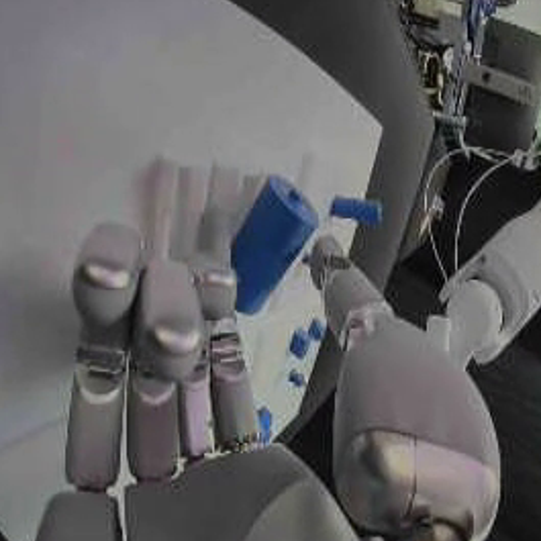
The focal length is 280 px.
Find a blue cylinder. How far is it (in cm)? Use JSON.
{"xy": [280, 219], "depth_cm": 14.2}
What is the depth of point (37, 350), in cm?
9.8
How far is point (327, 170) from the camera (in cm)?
23.0
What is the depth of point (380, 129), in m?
0.299
